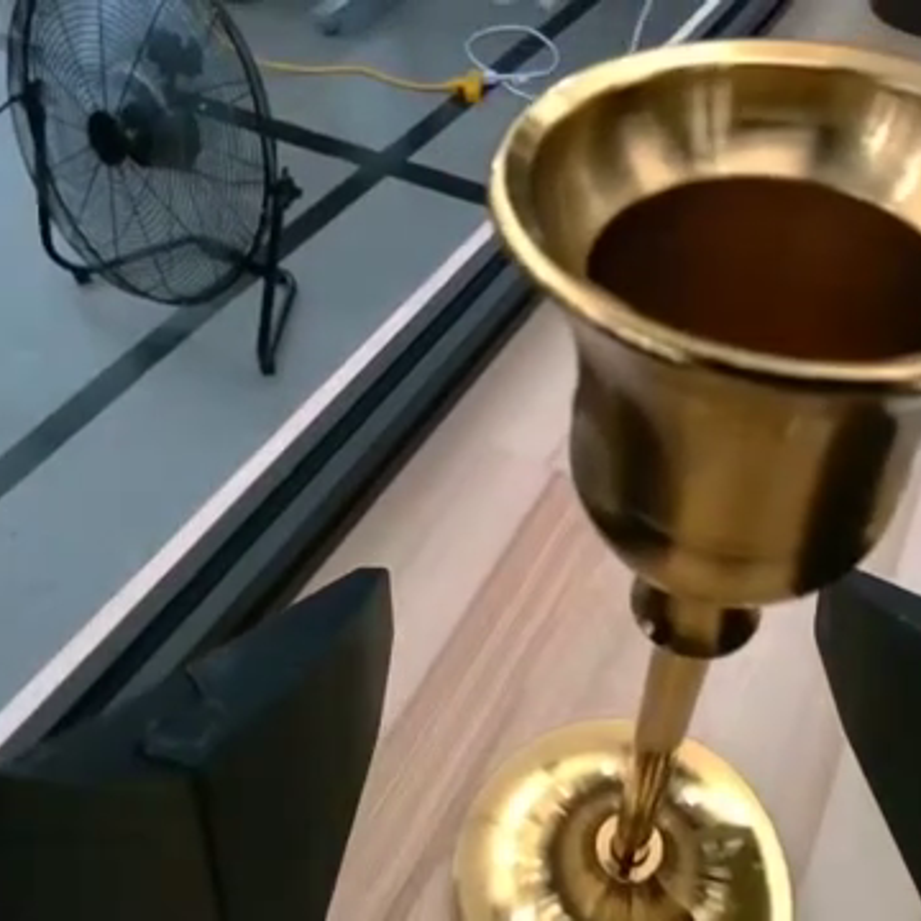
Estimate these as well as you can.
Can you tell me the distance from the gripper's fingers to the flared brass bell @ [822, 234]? Approximately 64 mm
